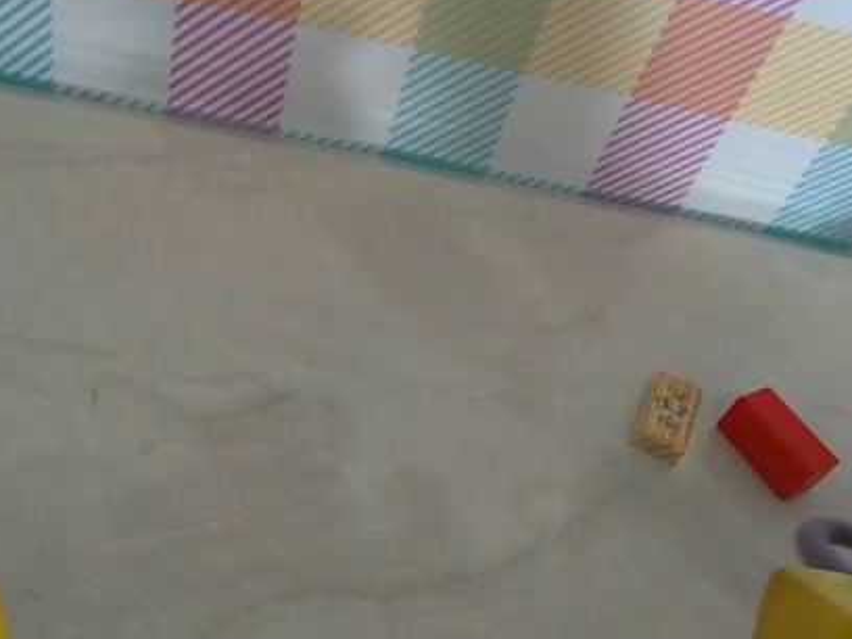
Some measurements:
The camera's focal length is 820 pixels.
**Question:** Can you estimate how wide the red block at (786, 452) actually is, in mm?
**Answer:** 39 millimetres

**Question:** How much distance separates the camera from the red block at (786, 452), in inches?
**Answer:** 18.7 inches

